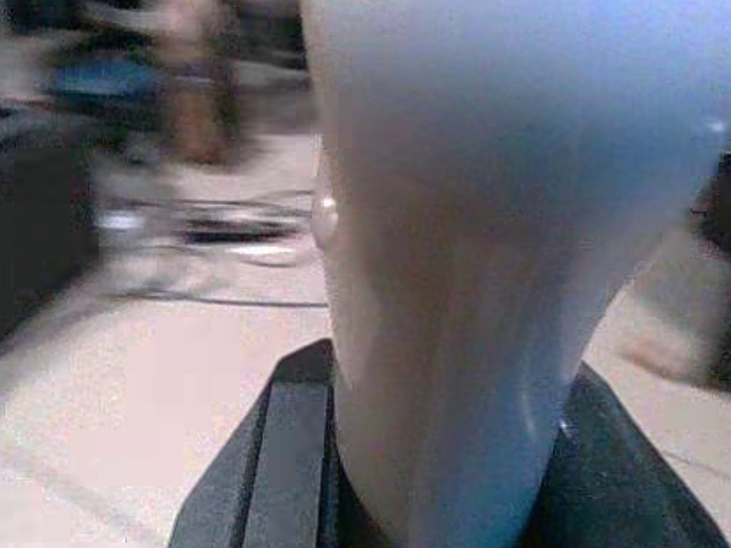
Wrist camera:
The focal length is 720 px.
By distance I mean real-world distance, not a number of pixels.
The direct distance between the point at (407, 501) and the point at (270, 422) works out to 0.6 in.
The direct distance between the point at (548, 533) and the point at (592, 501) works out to 0.2 in.
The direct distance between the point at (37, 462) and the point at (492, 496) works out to 39.2 in.
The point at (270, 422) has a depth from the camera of 2.6 in.
